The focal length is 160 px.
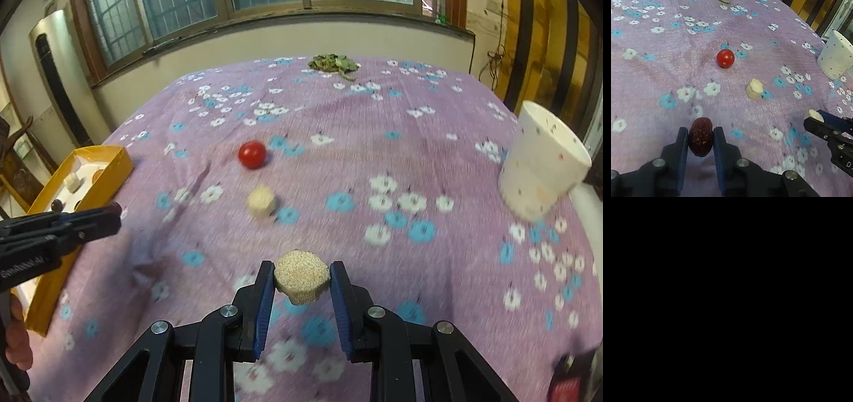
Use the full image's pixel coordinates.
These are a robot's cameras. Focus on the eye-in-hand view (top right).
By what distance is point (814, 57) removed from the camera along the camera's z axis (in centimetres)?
40.7

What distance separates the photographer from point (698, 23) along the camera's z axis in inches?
12.40

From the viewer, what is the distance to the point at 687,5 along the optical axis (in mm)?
358

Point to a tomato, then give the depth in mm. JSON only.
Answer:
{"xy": [725, 57], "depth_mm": 242}

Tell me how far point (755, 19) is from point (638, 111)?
0.385 m

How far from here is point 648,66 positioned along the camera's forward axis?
209 millimetres

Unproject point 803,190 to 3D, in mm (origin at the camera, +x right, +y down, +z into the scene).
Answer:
(35, 41, 60)

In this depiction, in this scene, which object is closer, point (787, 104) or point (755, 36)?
point (787, 104)

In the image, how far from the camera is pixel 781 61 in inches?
13.04

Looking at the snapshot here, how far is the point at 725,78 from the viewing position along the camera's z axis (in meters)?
0.245

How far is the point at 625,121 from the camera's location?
0.158 m

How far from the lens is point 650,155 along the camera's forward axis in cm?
15.0

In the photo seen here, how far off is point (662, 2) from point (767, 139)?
39.9 centimetres

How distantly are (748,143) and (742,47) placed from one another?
0.190 meters

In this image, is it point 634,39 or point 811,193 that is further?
point 634,39

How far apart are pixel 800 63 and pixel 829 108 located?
12.6 centimetres

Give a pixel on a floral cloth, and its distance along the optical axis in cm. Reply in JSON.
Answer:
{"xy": [655, 66], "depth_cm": 21.4}

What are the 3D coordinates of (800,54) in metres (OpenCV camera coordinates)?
(0.183, -0.110, 0.382)

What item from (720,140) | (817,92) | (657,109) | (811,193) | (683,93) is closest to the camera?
(811,193)
